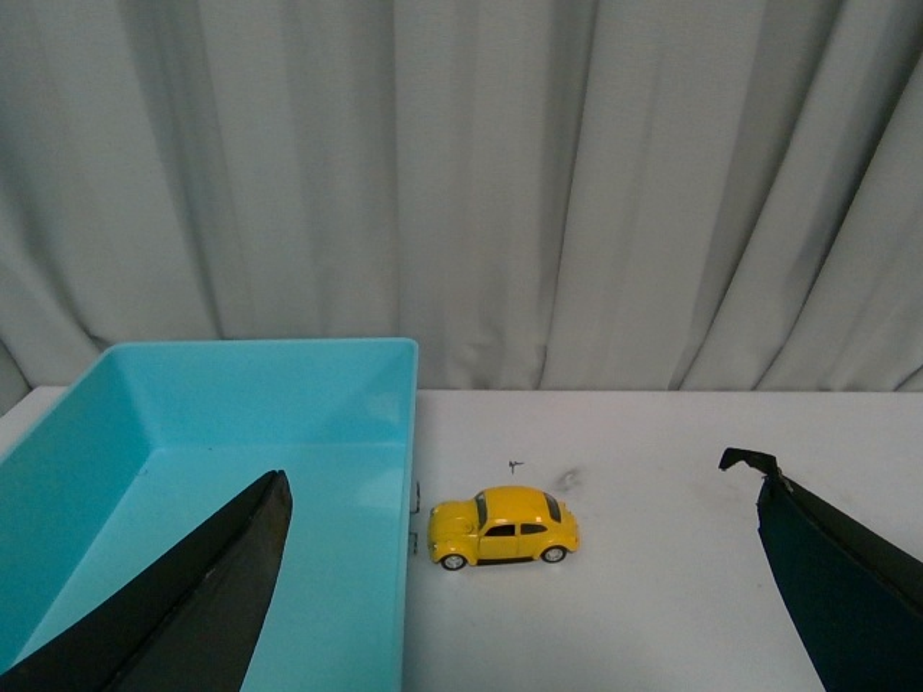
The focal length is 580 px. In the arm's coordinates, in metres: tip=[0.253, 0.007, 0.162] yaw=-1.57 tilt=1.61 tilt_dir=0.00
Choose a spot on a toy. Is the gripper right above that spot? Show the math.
Toy: at (504, 526)
Where the gripper would land: below the image
Gap right in the image ≈ 0.026 m
Gap up in the image ≈ 0.207 m
Image right, in the arm's axes = (cos(yaw), sin(yaw)) = (cos(-1.57), sin(-1.57)) = (0.001, -1.000)
Image up, in the arm's axes = (-sin(yaw), cos(yaw)) = (1.000, 0.001)
Move = gap right × image right + gap up × image up = 0.026 × (0.001, -1.000) + 0.207 × (1.000, 0.001) = (0.207, -0.026) m
Target = tip + move = (0.253, 0.007) + (0.207, -0.026) = (0.460, -0.019) m
Distance to move = √(0.207² + (-0.026)²) = 0.209 m
Lined up (within 0.02 m)? 0.209 ≥ 0.02, so no
